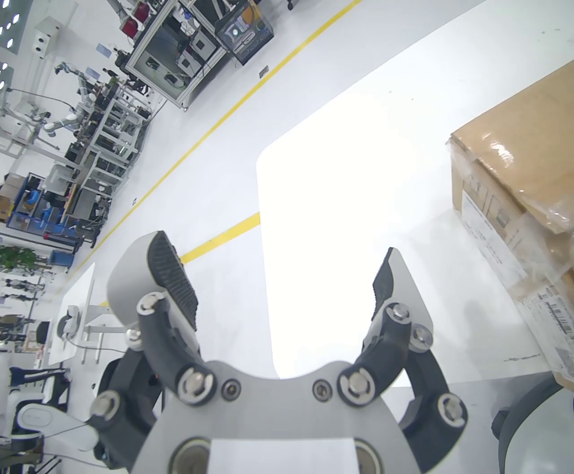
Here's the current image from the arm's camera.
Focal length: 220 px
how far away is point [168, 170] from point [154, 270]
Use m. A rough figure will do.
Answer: 3.22 m
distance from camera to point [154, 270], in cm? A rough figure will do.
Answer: 9 cm
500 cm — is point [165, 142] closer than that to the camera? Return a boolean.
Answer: true
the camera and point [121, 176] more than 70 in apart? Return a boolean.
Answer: true
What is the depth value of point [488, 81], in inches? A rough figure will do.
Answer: 12 in
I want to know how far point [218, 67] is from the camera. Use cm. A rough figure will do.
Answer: 290 cm
